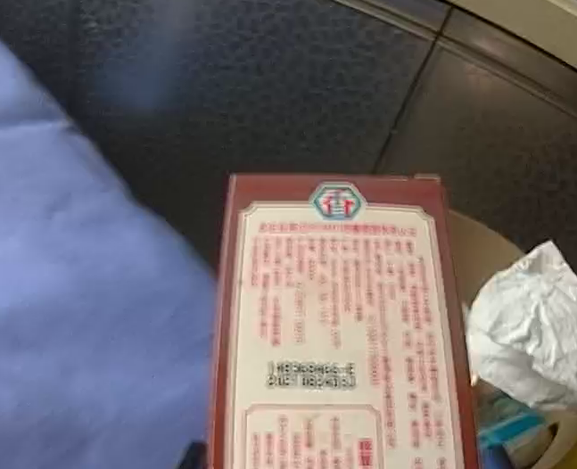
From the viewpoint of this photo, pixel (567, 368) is 21.5 cm away.
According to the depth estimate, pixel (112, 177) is 27.4 cm from the camera.
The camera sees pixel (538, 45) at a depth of 39.1 cm.
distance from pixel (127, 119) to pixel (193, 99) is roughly 9.7 cm
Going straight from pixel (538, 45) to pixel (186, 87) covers 34.3 cm.
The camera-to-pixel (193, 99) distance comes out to 56.4 cm.
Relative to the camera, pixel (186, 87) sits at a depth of 55.8 cm.
